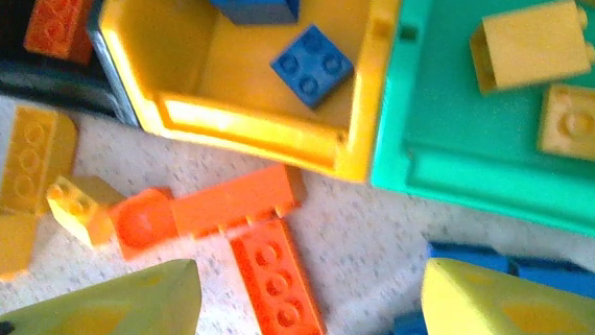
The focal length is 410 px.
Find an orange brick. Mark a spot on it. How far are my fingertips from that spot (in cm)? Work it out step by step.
Where the fingertips would meet: pixel (310, 280), depth ≈ 9.3 cm
Orange brick: pixel (264, 252), depth ≈ 21.8 cm
Forward = object depth - fingertip depth = 21.8 - 9.3 = 12.5 cm
Right of the fingertips ≈ -2.3 cm
Down from the fingertips ≈ 3.1 cm
Straight-line distance = √(forward² + right² + down²) = √(12.5² + (-2.3)² + 3.1²) = 13.1 cm
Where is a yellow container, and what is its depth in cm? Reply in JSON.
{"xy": [201, 82], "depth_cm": 24.0}
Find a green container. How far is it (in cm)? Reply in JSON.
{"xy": [463, 134], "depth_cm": 20.8}
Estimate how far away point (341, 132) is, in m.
0.177
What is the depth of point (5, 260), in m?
0.244
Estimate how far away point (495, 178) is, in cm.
16.6
